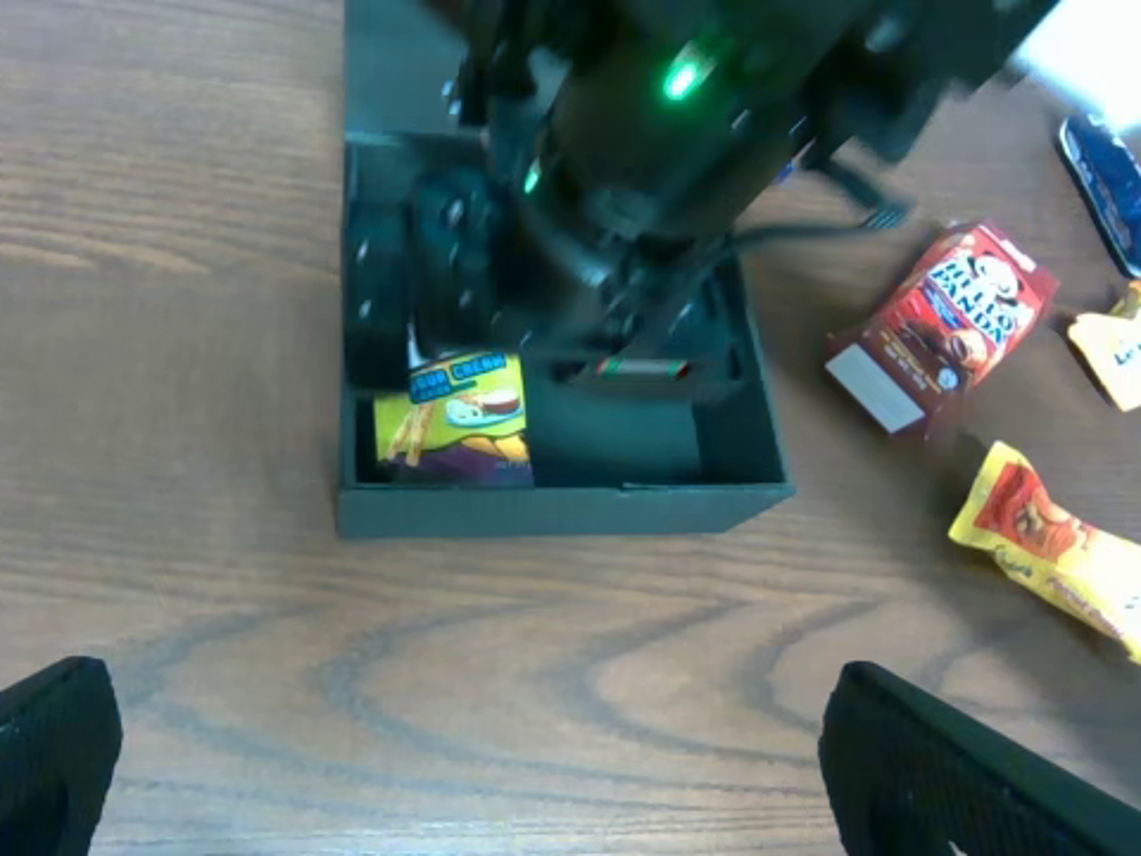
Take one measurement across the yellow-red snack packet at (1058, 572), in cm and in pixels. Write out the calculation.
Real span ≈ 4.6 cm
Edge pixels: (1041, 599), (1090, 525)
Span in the image = √((1090 - 1041)² + (599 - 525)²) = 89 px
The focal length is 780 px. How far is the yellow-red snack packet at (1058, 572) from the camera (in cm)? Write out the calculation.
Distance = focal length × real span / span in the image = 780 × 4.6 / 89 = 40.3 cm
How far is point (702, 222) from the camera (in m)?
0.182
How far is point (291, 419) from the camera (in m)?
0.402
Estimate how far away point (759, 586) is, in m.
0.406
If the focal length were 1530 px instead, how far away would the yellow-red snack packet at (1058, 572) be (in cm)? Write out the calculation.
Distance = focal length × real span / span in the image = 1530 × 4.6 / 89 = 79.1 cm
